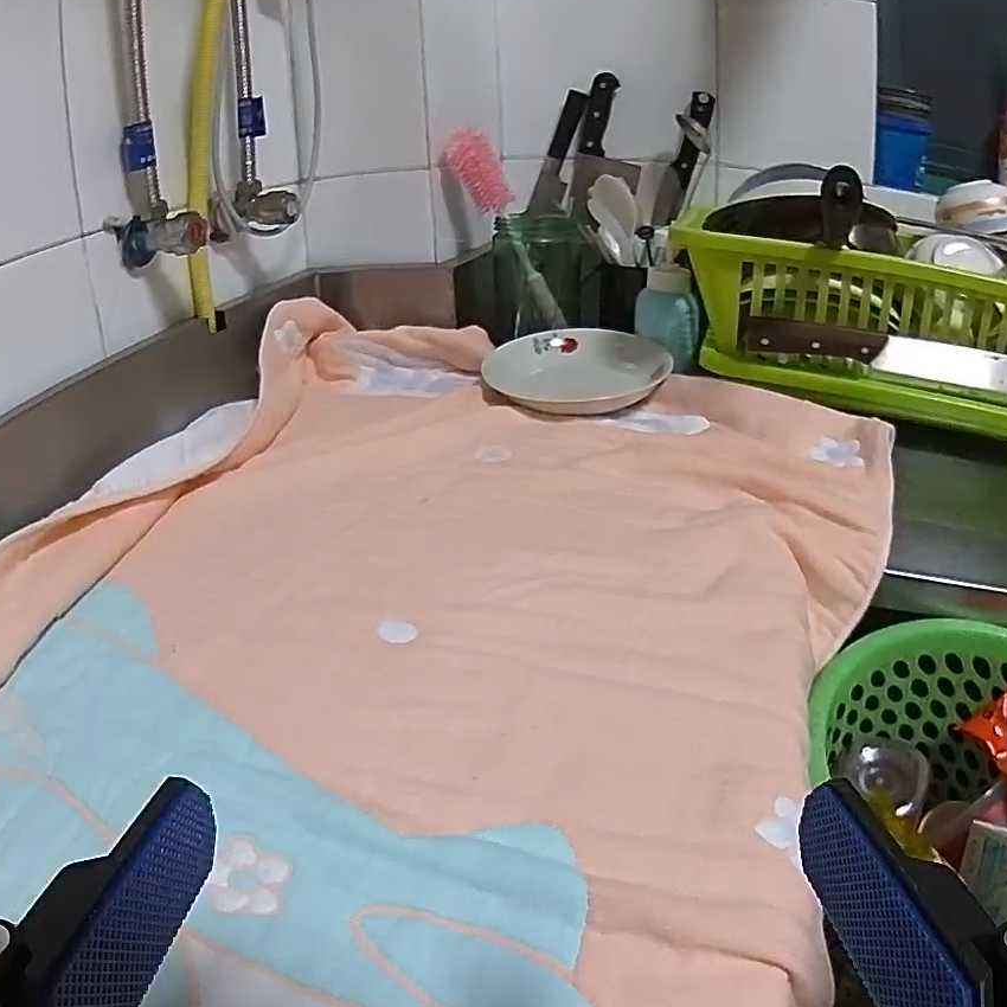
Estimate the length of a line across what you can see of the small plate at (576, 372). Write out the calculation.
Physical size ~ 18.0 cm
Edges: (482, 371), (671, 371)
Size in pixels = 671 - 482 = 189 px
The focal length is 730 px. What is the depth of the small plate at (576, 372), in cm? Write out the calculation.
Distance from the camera = focal length * physical size / size in pixels = 730 * 18.0 / 189 = 69.5 cm
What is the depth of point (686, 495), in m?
0.503
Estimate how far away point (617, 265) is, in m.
0.761
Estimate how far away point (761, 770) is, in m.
0.305
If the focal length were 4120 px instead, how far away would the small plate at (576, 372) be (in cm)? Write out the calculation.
Distance from the camera = focal length * physical size / size in pixels = 4120 * 18.0 / 189 = 392.4 cm
